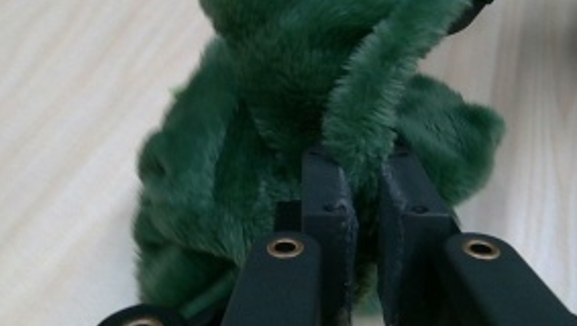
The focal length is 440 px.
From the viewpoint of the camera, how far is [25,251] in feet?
0.604

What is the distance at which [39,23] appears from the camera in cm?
27.0

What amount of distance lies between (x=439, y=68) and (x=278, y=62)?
0.175 meters

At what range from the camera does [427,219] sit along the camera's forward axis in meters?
0.075

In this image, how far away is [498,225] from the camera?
0.190 m

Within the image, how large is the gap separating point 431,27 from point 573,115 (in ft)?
0.613

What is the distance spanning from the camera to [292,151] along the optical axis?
0.385 feet

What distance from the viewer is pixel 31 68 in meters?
0.247

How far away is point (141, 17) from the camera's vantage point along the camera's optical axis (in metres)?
0.274

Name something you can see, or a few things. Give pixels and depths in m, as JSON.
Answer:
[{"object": "fur", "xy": [312, 80], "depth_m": 0.100}]

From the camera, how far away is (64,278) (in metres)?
0.177

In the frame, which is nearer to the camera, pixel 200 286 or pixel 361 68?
pixel 361 68

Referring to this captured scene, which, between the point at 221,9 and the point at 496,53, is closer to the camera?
the point at 221,9

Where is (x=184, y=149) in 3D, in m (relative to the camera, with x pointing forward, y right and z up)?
(0.125, -0.029, 0.004)

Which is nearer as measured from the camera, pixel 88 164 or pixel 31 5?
pixel 88 164

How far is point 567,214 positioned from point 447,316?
6.24 inches

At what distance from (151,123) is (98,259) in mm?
73

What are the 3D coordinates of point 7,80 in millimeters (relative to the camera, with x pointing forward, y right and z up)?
(241, -148, 44)
